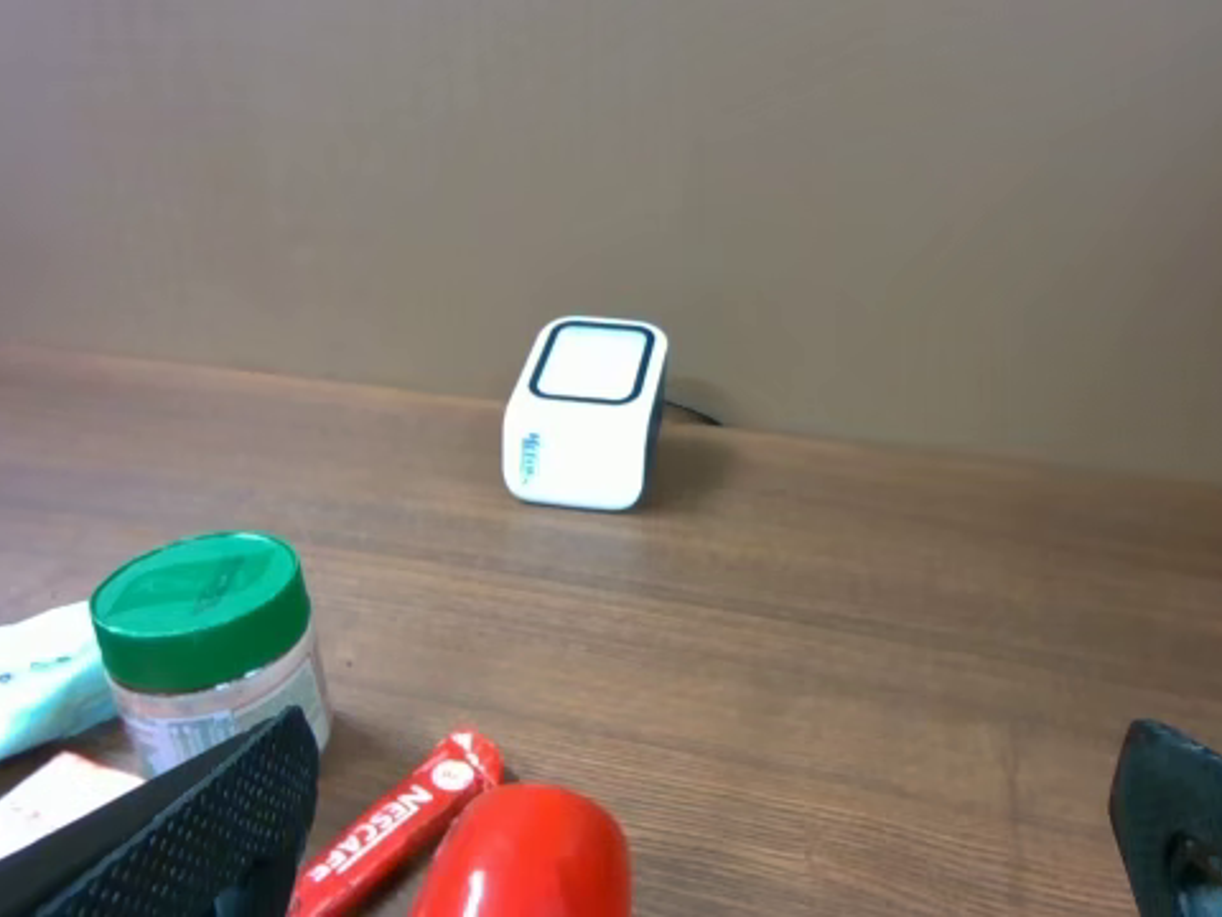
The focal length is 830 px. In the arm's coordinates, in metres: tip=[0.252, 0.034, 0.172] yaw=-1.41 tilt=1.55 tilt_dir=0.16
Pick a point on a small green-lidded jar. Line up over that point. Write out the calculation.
Small green-lidded jar: at (199, 610)
Where the gripper would land: below the image
Gap right in the image ≈ -0.170 m
Gap up in the image ≈ 0.153 m
Image right, in the arm's axes = (cos(yaw), sin(yaw)) = (cos(-1.41), sin(-1.41)) = (0.160, -0.987)
Image up, in the arm's axes = (-sin(yaw), cos(yaw)) = (0.987, 0.160)
Move = gap right · image right + gap up · image up = -0.170 · (0.160, -0.987) + 0.153 · (0.987, 0.160) = (0.124, 0.192) m
Goal = tip + move = (0.252, 0.034) + (0.124, 0.192) = (0.376, 0.226) m
Length of the move = √(0.124² + 0.192²) = 0.229 m
Lined up before the move (within 0.02 m)? 0.229 ≥ 0.02, so no
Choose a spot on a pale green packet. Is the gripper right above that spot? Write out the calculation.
Pale green packet: at (14, 691)
Where the gripper would land: below the image
Gap right in the image ≈ -0.261 m
Gap up in the image ≈ 0.169 m
Image right, in the arm's axes = (cos(yaw), sin(yaw)) = (cos(-1.41), sin(-1.41)) = (0.160, -0.987)
Image up, in the arm's axes = (-sin(yaw), cos(yaw)) = (0.987, 0.160)
Move = gap right · image right + gap up · image up = -0.261 · (0.160, -0.987) + 0.169 · (0.987, 0.160) = (0.125, 0.285) m
Goal = tip + move = (0.252, 0.034) + (0.125, 0.285) = (0.377, 0.319) m
Length of the move = √(0.125² + 0.285²) = 0.311 m
Lined up (within 0.02 m)? 0.311 ≥ 0.02, so no
